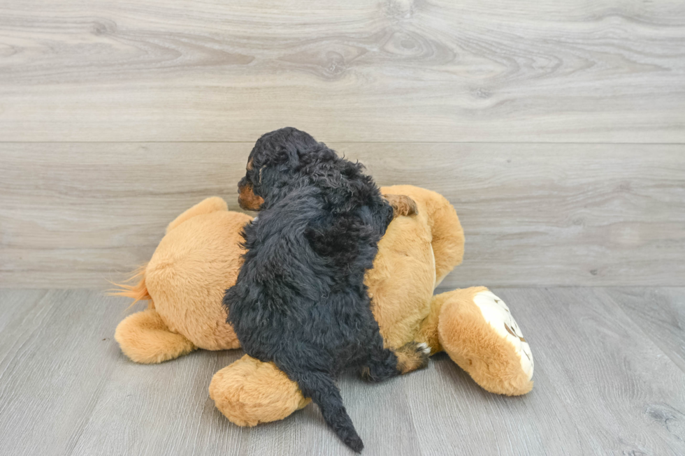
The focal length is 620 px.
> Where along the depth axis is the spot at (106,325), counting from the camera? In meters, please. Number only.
0.829
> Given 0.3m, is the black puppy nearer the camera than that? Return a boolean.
False
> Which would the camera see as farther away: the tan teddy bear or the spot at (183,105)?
spot at (183,105)
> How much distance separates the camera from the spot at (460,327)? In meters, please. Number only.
0.685
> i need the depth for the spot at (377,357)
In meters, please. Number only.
0.682
